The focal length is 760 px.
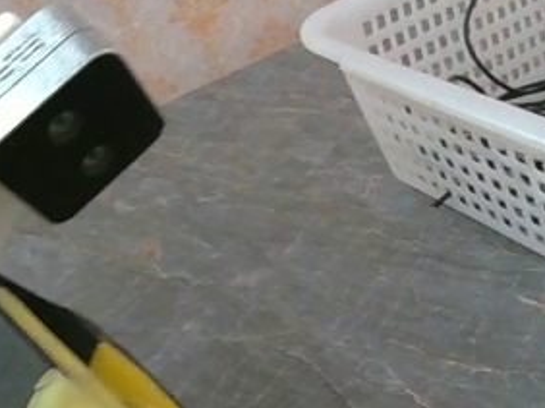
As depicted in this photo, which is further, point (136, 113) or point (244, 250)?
point (244, 250)

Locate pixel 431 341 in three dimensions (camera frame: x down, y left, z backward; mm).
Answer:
(65, -75, -351)

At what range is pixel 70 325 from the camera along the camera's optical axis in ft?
0.651

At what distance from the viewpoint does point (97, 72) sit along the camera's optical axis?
18.0 cm

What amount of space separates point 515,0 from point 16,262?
35.9 centimetres

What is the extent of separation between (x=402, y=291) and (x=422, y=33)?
0.168m

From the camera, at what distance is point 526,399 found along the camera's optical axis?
31.2 cm

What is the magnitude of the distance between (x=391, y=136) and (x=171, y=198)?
159mm

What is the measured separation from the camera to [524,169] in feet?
1.084

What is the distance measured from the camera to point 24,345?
13.2 cm

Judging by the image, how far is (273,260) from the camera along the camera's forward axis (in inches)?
16.77

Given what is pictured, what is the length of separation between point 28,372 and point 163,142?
0.447 meters

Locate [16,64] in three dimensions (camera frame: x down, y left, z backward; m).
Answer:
(-0.032, 0.059, -0.179)

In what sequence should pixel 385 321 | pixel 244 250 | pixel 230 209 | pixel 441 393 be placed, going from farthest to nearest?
pixel 230 209 > pixel 244 250 > pixel 385 321 > pixel 441 393

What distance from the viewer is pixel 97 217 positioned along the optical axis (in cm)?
49.9

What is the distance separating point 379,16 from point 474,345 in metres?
0.202

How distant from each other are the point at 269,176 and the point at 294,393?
18.8 centimetres

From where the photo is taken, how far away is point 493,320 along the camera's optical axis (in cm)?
35.4

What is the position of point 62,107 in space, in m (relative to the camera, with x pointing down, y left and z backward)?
(-0.022, 0.049, -0.179)

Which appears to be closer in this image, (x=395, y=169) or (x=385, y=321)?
(x=385, y=321)

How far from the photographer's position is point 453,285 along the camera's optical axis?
14.90 inches

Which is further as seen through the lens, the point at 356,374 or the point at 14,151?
the point at 356,374

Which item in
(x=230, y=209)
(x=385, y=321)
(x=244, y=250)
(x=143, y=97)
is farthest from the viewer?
(x=230, y=209)
